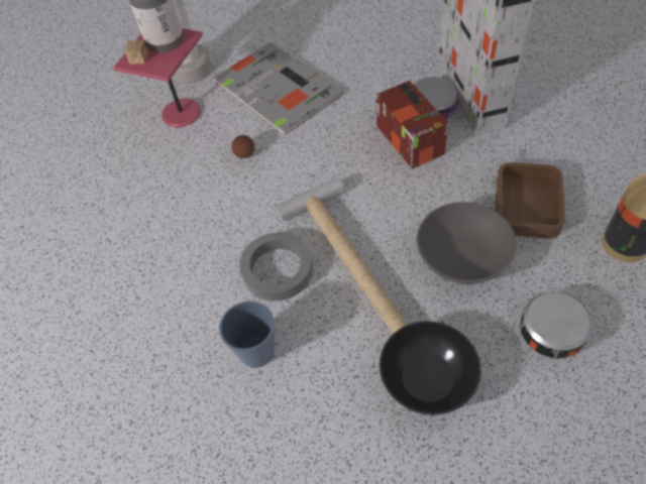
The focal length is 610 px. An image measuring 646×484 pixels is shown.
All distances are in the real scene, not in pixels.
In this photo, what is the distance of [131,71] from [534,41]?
29.05 inches

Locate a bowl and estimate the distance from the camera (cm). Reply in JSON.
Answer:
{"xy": [430, 367], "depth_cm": 80.5}

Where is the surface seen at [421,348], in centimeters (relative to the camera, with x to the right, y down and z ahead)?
(13.1, 14.2, 81.7)

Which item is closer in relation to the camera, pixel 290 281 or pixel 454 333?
pixel 454 333

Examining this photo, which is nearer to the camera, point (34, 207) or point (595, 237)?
point (595, 237)

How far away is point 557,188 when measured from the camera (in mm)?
940

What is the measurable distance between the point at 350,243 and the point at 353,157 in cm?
18.9

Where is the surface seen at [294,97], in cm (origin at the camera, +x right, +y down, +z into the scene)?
(-5.2, -26.3, 111.5)

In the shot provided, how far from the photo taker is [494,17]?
856 mm

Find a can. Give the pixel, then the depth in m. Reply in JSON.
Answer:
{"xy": [555, 325], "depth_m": 0.792}

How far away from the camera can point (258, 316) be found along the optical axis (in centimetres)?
81.7

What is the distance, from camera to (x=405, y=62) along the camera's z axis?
116.2 centimetres

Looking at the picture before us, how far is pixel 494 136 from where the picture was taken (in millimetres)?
1035

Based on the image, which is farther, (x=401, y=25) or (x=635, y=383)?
(x=401, y=25)

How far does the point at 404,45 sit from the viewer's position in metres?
1.189

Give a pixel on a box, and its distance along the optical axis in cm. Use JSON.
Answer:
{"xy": [411, 124], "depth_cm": 96.3}

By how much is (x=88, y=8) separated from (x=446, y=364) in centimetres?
109.7

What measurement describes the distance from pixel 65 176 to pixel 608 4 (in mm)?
1079

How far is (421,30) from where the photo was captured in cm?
121.1

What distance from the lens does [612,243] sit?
868 mm
